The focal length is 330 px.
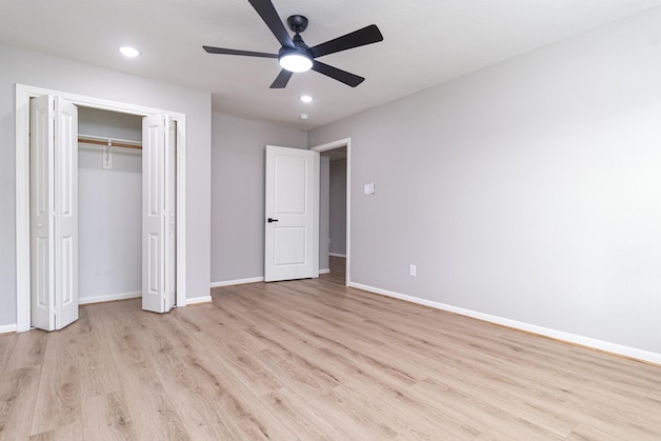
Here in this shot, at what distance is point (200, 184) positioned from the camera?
156 inches

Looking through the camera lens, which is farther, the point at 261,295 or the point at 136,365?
the point at 261,295

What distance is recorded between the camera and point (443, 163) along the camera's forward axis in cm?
375

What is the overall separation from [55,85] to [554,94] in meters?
4.58

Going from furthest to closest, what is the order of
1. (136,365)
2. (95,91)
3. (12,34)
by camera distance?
(95,91) > (12,34) > (136,365)

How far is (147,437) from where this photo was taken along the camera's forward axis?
1.55 metres

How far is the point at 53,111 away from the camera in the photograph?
297cm

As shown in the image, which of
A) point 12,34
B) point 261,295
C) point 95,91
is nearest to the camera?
point 12,34

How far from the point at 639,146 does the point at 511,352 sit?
1.79 meters

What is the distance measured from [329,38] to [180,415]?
2.87 metres

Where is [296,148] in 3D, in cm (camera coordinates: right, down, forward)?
(-58, -120, 560)

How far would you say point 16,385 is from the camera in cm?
201

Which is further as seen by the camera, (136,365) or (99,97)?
(99,97)

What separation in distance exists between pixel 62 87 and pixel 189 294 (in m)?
2.44

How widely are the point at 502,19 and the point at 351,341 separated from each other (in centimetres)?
278

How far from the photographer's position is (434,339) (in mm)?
2826

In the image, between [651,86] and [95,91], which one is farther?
[95,91]

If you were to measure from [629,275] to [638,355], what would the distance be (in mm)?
578

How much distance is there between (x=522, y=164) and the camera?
3.08 m

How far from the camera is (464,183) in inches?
139

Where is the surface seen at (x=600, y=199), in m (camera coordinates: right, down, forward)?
(2.13, -0.17, 2.63)

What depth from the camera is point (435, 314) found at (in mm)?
3576

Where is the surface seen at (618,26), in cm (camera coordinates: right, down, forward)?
(219, -147, 255)
